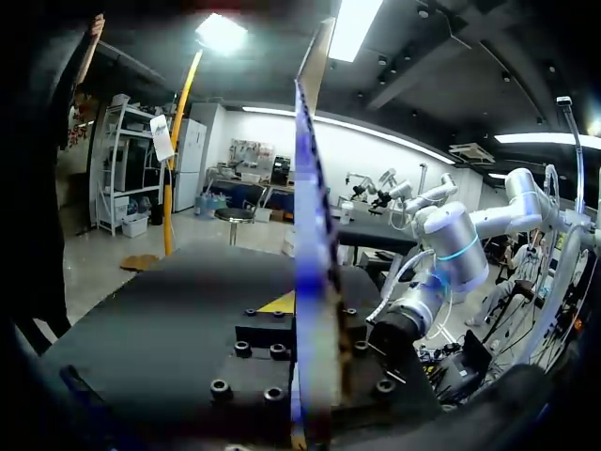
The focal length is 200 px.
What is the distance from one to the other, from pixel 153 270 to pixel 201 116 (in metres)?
4.846

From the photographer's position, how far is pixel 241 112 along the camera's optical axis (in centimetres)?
444.3

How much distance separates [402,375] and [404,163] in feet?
18.012

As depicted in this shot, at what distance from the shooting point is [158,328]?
254mm

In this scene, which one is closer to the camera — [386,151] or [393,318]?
[393,318]

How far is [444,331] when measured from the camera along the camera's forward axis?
131.0cm

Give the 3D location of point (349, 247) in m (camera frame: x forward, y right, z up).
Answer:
(1.411, 0.347, -0.196)

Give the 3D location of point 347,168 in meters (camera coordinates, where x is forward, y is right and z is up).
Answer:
(4.674, 1.124, 1.278)

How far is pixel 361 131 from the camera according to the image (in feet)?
14.968

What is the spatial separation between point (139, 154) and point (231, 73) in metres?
2.641

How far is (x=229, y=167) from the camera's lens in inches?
174.97

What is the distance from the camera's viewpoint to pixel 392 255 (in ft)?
7.048

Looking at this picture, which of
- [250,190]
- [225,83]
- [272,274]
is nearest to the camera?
[272,274]

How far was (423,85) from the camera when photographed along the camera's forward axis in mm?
2488

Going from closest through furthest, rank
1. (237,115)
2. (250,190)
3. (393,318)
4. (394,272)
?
1. (393,318)
2. (394,272)
3. (250,190)
4. (237,115)

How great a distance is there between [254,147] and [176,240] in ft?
10.280

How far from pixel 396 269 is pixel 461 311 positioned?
4.435ft

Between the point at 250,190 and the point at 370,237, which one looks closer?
the point at 370,237

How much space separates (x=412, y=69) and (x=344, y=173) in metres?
3.060

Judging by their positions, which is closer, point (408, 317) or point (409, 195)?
point (408, 317)

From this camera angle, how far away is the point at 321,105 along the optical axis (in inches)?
159.20

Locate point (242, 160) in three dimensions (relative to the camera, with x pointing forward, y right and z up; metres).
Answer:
(4.626, -1.475, 1.503)

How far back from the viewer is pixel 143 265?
150.2 centimetres
